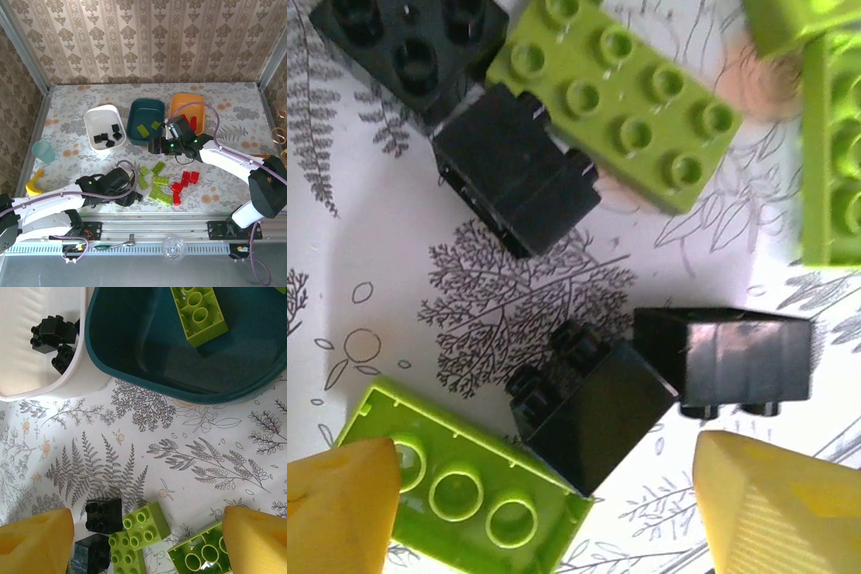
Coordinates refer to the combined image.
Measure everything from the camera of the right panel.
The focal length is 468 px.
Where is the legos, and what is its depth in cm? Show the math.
Position in the image: (617, 90)
Edge pixels: (518, 24), (715, 168)
Size in the image = √((715 − 518)² + (168 − 24)²) = 244 px
Actual size ≈ 6.3 cm
Distance from the camera = focal length × actual size ÷ size in the image = 468 × 6.3 ÷ 244 = 12.1 cm
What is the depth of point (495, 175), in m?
0.093
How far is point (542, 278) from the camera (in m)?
0.128
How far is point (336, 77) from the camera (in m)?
0.117
